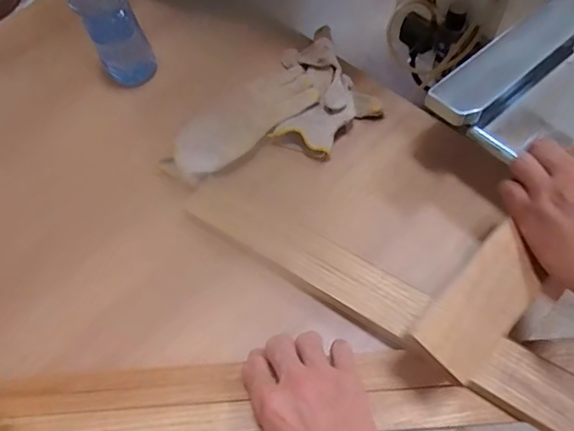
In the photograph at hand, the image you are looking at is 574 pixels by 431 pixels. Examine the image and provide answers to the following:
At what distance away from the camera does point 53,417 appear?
426mm

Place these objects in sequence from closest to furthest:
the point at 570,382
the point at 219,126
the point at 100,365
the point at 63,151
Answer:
the point at 570,382 < the point at 100,365 < the point at 219,126 < the point at 63,151

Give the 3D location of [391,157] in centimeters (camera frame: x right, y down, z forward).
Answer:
(11.9, -6.6, 54.8)

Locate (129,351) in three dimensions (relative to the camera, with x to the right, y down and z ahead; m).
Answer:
(-0.153, 0.132, 0.466)

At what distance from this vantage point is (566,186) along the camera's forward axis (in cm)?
34.3

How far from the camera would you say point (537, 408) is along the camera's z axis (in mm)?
377

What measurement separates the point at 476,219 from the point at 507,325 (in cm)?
17.1

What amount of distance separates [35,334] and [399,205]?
0.400m

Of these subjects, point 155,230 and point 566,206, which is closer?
point 566,206

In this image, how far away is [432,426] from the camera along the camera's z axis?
400 millimetres

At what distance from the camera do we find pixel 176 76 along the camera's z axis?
0.629m

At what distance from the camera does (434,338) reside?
333 mm

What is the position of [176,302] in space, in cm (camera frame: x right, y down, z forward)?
(-11.0, 8.7, 47.9)

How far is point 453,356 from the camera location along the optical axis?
0.328 meters

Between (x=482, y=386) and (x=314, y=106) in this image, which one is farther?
(x=314, y=106)

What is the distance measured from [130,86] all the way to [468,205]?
1.455 feet

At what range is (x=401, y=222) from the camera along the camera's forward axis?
50.5 centimetres

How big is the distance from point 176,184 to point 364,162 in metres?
0.210

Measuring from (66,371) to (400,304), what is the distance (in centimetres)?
32.3

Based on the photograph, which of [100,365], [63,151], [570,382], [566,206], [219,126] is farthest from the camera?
[63,151]

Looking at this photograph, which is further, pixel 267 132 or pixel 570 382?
pixel 267 132

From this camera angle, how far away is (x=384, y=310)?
1.431ft

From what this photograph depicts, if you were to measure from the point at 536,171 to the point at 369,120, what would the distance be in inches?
9.41
